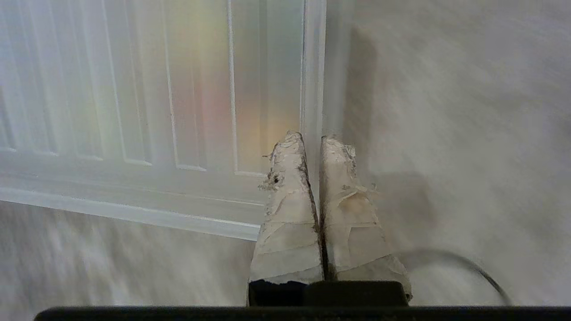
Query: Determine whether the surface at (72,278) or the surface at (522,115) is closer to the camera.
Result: the surface at (522,115)
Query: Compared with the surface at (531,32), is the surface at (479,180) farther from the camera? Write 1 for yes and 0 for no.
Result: 1
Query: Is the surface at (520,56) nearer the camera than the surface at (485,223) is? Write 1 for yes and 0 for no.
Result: 1
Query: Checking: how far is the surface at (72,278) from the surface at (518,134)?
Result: 0.593 meters
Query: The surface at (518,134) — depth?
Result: 0.307 meters
